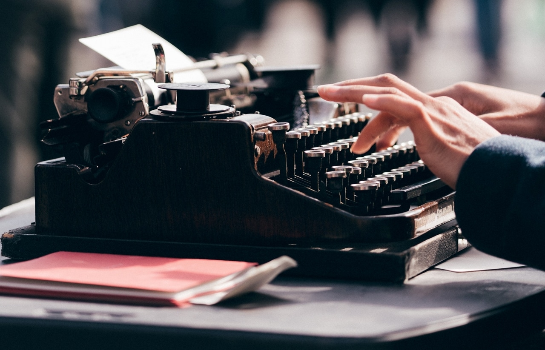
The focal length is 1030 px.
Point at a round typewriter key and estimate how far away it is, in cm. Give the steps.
Position in the image: (291, 151)
Edge pixels: (290, 178), (293, 131)
Size in pixels = √((293 − 290)² + (178 − 131)²) = 47 px
Physical size ≈ 3.1 cm
Distance from the camera = focal length × physical size ÷ size in pixels = 1030 × 3.1 ÷ 47 = 67.9 cm
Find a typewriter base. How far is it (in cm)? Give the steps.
Position in the image: (305, 256)
Edge pixels: (1, 240), (449, 256)
Size in pixels = √((449 − 1)² + (256 − 240)²) = 448 px
Physical size ≈ 28.7 cm
Distance from the camera = focal length × physical size ÷ size in pixels = 1030 × 28.7 ÷ 448 = 66.0 cm
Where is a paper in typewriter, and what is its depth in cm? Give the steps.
Position in the image: (143, 52)
Edge pixels: (81, 38), (204, 74)
Size in pixels = √((204 − 81)² + (74 − 38)²) = 128 px
Physical size ≈ 10.4 cm
Distance from the camera = focal length × physical size ÷ size in pixels = 1030 × 10.4 ÷ 128 = 83.7 cm
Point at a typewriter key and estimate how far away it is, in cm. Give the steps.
Position in the image: (279, 145)
Edge pixels: (277, 122), (284, 180)
Size in pixels = √((284 − 277)² + (180 − 122)²) = 58 px
Physical size ≈ 3.8 cm
Distance from the camera = focal length × physical size ÷ size in pixels = 1030 × 3.8 ÷ 58 = 67.5 cm
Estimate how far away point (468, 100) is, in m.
0.802
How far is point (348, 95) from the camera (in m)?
0.699
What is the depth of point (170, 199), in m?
0.673
